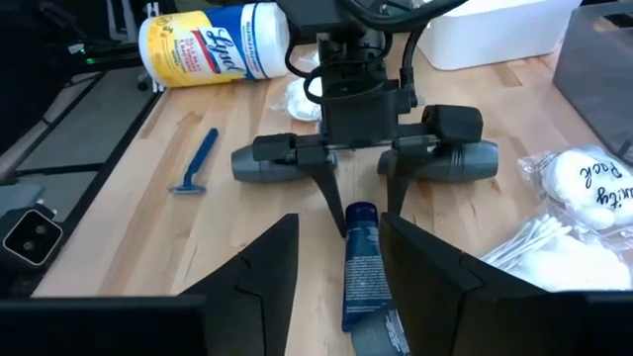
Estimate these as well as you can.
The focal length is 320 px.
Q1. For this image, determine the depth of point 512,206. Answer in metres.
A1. 0.29 m

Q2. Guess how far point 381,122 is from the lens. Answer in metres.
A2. 0.24 m

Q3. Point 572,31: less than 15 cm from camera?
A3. no

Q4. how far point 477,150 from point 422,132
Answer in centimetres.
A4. 6 cm

